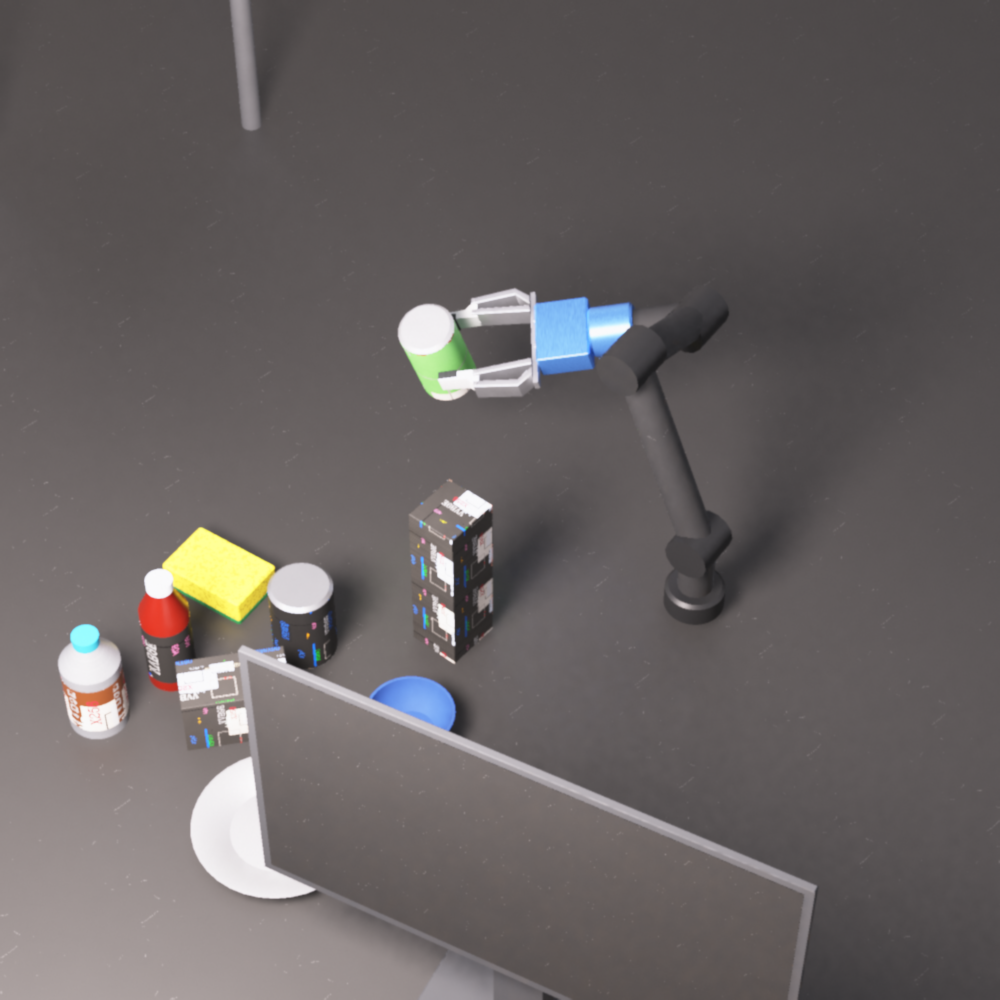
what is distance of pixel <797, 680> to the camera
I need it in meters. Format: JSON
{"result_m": 2.89}

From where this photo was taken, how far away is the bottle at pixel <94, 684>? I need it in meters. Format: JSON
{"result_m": 2.76}

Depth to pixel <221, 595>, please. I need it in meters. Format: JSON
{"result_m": 2.93}

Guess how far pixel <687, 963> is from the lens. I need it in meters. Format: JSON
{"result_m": 2.30}

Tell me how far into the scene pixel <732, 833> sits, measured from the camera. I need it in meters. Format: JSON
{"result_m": 2.75}

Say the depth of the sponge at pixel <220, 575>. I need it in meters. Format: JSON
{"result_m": 2.95}

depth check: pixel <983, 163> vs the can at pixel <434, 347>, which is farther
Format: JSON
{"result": "pixel <983, 163>"}

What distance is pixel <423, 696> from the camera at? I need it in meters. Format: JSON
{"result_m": 2.85}

